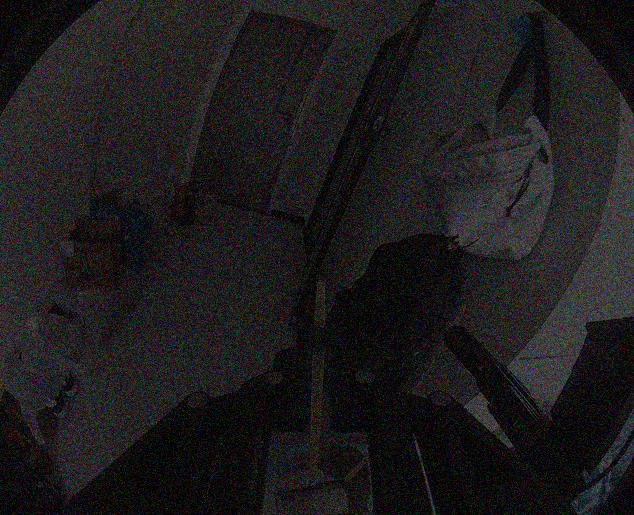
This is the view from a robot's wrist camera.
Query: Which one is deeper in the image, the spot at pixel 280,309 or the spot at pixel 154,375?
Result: The spot at pixel 280,309.
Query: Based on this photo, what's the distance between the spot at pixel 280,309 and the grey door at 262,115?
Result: 1.74 m.
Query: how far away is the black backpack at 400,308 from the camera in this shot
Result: 0.44 m.
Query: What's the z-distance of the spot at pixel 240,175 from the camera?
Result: 2.15 m.
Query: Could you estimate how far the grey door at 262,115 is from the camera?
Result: 1.86 m.
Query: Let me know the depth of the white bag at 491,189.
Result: 0.25 m.
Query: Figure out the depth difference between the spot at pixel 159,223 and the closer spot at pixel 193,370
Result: 0.38 m.
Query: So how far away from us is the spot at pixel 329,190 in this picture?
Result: 1.99 m.
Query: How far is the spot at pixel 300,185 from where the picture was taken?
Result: 2.27 m.
